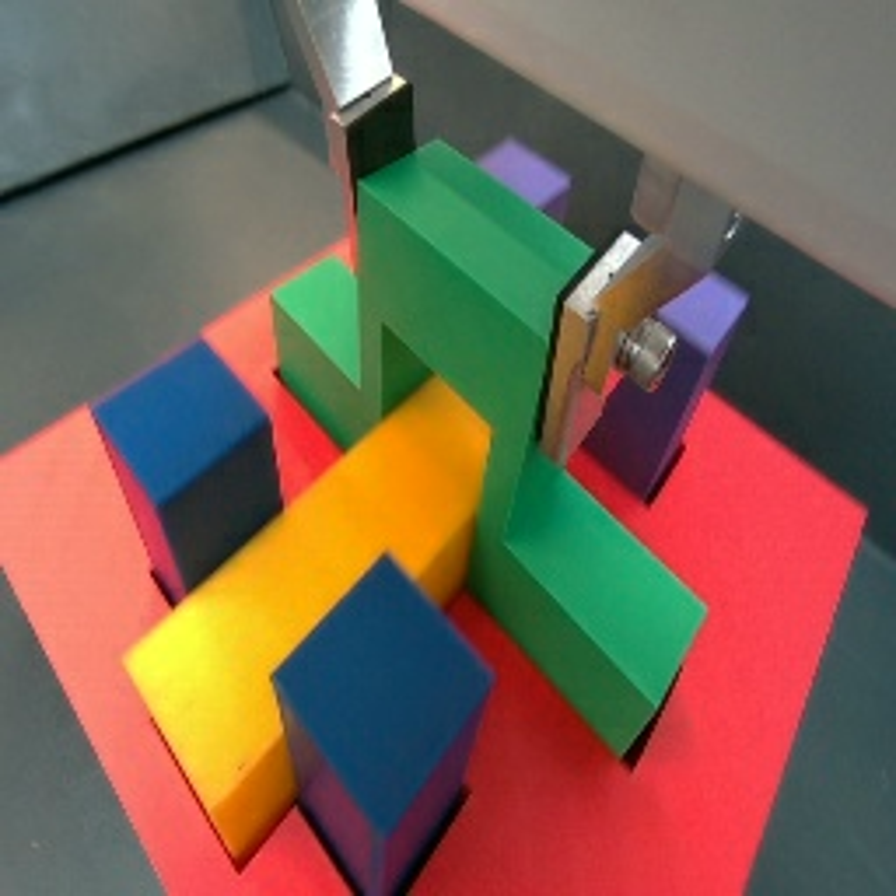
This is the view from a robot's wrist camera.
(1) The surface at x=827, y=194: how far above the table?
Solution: 18.1 cm.
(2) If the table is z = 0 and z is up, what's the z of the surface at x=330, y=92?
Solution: 15.1 cm.
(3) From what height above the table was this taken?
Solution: 20.7 cm.
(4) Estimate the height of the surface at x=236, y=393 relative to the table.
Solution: 10.8 cm.
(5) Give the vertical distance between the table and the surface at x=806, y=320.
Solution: 5.6 cm.
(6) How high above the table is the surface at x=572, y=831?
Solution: 5.5 cm.
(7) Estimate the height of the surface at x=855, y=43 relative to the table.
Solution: 19.0 cm.
